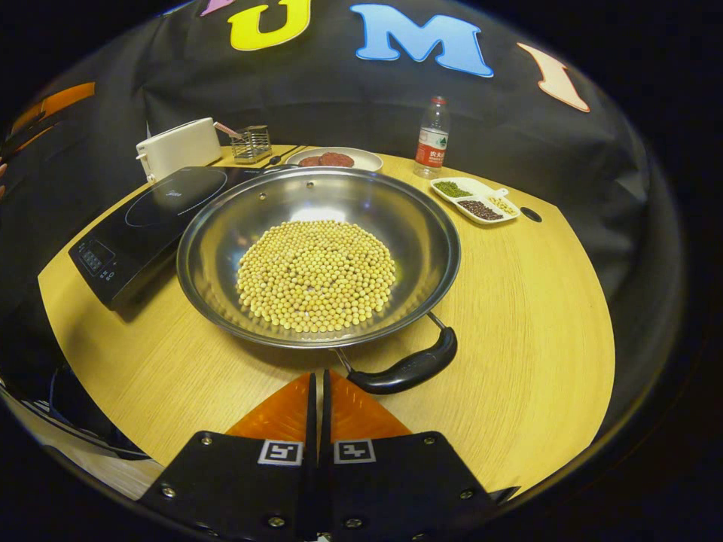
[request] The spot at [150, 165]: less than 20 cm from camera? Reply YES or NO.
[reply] NO
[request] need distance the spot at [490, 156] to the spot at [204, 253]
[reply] The distance is about 64.9 cm.
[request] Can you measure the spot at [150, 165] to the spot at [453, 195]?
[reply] About 66.4 cm apart.
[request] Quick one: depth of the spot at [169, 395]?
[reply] The depth is 13.0 cm.
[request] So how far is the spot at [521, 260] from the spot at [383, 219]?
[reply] The distance is about 23.1 cm.
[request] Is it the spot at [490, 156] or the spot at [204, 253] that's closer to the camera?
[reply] I'd say the spot at [204, 253].
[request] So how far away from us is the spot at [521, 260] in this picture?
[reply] The camera is 31.2 cm from the spot at [521, 260].
